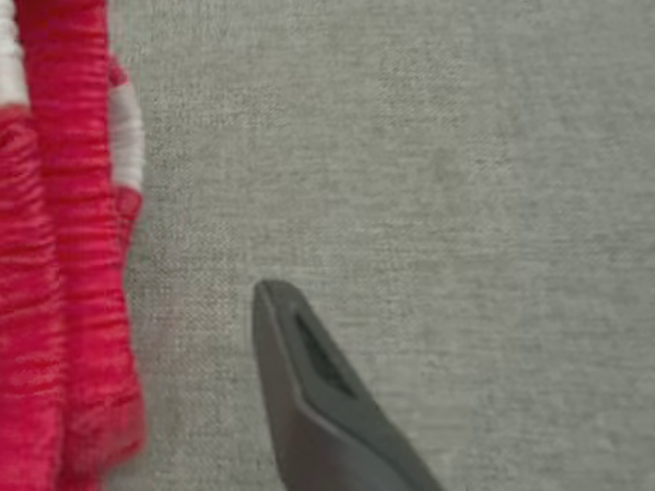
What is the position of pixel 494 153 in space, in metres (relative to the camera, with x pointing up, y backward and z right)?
(0.018, -0.153, 0.031)

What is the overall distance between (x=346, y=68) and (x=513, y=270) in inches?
2.26

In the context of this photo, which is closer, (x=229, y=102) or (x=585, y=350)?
(x=585, y=350)

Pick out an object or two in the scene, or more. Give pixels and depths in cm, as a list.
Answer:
- elastic waistband (61, 243): 10.8 cm

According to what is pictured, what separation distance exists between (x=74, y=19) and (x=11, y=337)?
5.6cm

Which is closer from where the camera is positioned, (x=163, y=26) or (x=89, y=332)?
(x=89, y=332)

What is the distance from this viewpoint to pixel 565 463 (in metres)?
0.122

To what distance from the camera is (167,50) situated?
161mm

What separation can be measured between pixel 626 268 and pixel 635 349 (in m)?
0.015

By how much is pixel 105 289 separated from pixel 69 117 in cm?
3.0

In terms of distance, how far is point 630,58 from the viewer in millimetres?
175

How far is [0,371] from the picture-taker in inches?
3.81

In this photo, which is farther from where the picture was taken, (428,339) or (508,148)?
(508,148)

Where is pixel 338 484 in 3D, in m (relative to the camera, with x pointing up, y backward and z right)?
(-0.025, -0.078, 0.001)

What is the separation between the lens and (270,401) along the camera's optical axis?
9.3 centimetres

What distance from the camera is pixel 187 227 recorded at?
0.435ft

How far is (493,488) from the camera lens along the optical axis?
11.8 centimetres

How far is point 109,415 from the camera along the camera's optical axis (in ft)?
0.346
